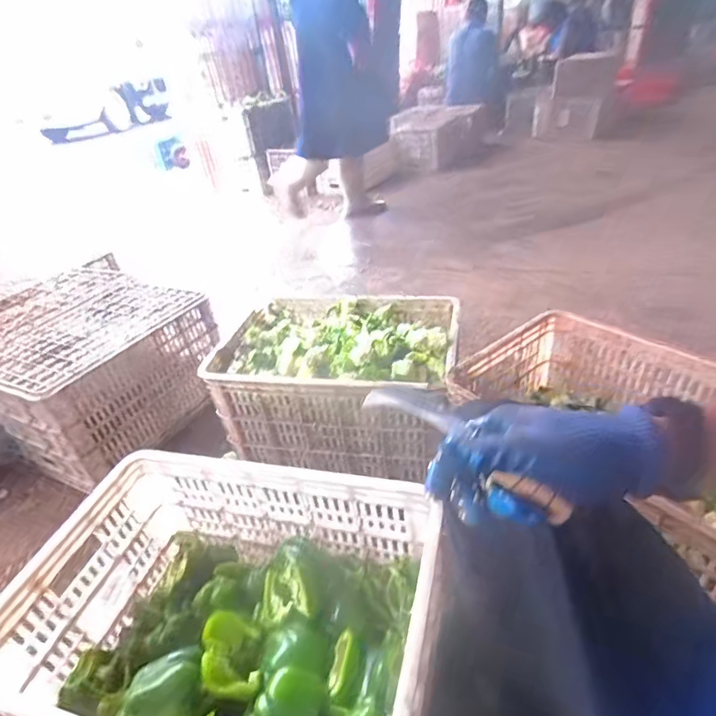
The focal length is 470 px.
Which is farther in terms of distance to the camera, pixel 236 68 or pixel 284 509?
pixel 236 68

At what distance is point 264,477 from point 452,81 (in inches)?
79.41

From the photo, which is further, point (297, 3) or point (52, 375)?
point (297, 3)

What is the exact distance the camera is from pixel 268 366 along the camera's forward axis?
0.973m

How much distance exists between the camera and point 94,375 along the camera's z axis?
101.2cm

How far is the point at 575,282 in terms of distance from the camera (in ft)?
4.981

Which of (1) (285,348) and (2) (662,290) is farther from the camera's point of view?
(2) (662,290)

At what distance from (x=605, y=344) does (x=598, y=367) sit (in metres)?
0.053

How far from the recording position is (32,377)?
964 mm

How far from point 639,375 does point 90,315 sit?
1.259 meters

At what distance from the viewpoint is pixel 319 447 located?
94.6cm

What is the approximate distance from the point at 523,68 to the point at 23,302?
6.463ft

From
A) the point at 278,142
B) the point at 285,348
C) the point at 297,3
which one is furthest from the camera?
the point at 278,142

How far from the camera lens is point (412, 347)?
0.880 metres

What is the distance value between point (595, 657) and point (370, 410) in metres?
0.552

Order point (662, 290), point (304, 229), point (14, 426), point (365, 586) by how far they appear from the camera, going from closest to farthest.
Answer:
point (365, 586)
point (14, 426)
point (662, 290)
point (304, 229)

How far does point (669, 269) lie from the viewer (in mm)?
1558

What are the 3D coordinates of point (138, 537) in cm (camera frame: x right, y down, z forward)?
(-35.7, 29.3, 74.3)

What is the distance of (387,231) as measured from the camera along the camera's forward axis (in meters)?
1.925

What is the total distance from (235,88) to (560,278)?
1.860 meters

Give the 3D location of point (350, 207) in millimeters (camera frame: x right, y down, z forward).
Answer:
(-32, -611, 1955)

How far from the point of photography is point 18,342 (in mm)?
1126

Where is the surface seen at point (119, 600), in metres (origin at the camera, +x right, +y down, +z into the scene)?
(-0.374, 0.381, 0.711)
